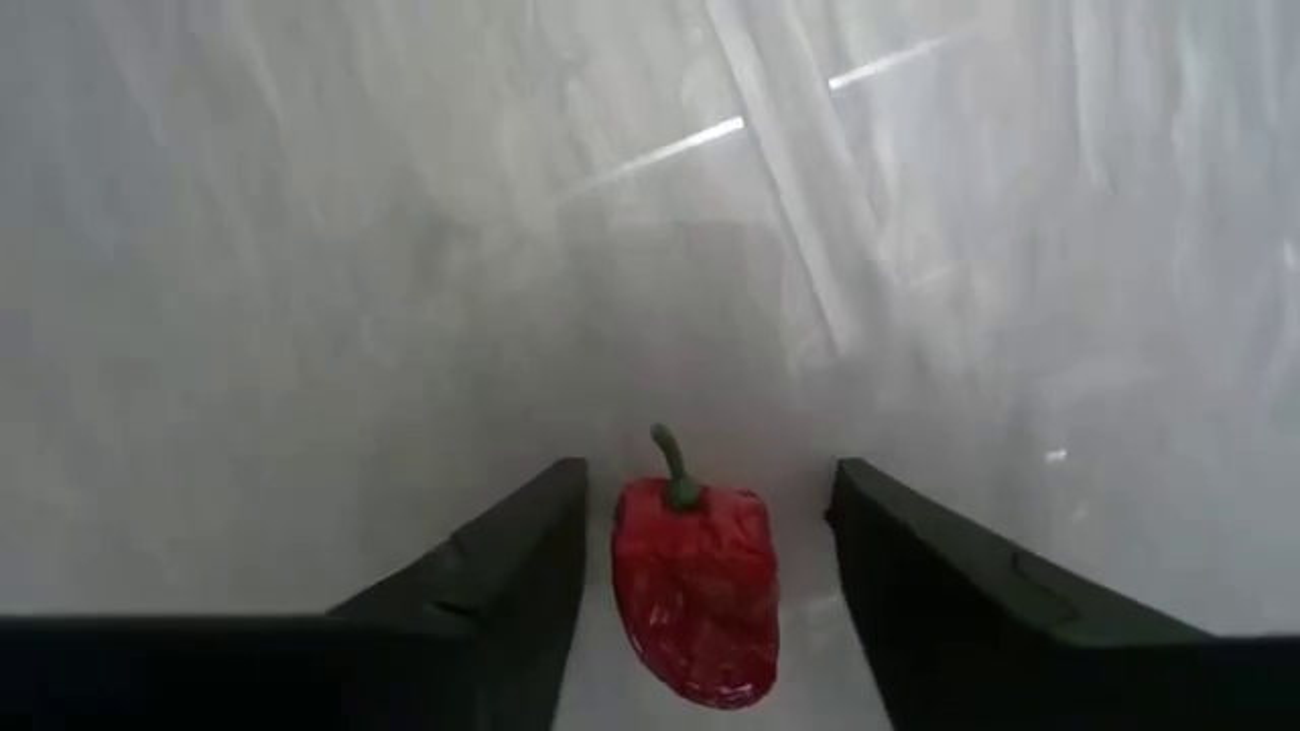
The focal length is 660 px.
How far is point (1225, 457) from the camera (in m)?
0.103
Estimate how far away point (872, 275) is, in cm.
10.1
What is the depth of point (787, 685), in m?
0.109
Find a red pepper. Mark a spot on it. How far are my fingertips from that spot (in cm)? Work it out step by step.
Where the fingertips would meet: pixel (715, 480), depth ≈ 10.9 cm
Red pepper: pixel (695, 591), depth ≈ 9.5 cm
Forward = object depth - fingertip depth = 9.5 - 10.9 = -1.4 cm
Right of the fingertips ≈ -0.4 cm
Down from the fingertips ≈ 1.4 cm
Total distance = sqrt(forward^2 + right^2 + down^2) = sqrt((-1.4)^2 + (-0.4)^2 + 1.4^2) = 2.0 cm
